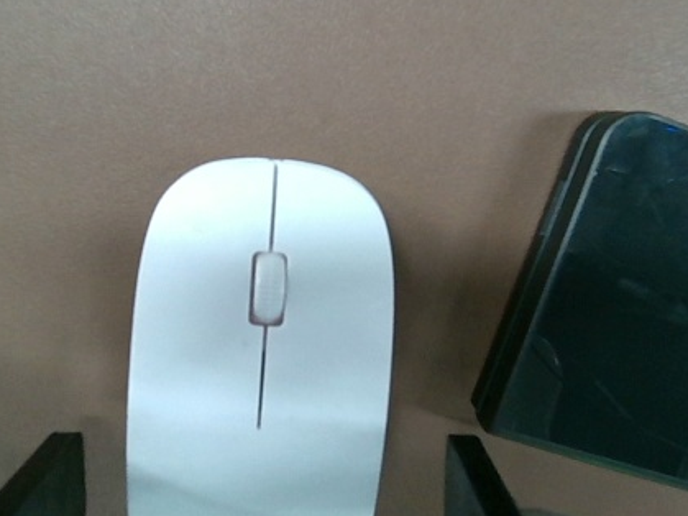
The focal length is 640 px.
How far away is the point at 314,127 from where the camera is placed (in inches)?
5.91

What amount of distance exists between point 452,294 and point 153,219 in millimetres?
77

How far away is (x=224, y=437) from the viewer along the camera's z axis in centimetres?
15.3

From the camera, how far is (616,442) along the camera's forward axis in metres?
0.16

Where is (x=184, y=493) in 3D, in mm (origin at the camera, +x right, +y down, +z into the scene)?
(-39, 57, 156)

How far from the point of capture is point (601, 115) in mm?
152

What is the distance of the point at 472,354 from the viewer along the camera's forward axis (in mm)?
170

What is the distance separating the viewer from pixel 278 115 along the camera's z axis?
148mm

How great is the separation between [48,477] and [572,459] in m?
0.13

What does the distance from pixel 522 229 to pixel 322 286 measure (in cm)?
5.4

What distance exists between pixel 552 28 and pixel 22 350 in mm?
151

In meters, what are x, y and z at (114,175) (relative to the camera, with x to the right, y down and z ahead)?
(-0.055, -0.020, 0.147)

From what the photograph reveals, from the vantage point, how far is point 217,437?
153 millimetres

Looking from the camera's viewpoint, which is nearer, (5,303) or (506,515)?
(506,515)

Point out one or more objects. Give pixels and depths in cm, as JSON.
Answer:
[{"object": "mouse", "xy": [263, 377], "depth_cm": 15.0}, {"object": "phone", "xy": [662, 304], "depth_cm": 15.5}]

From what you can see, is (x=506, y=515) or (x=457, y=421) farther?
(x=457, y=421)

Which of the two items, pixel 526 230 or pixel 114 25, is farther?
pixel 526 230

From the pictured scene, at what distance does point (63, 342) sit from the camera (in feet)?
0.51
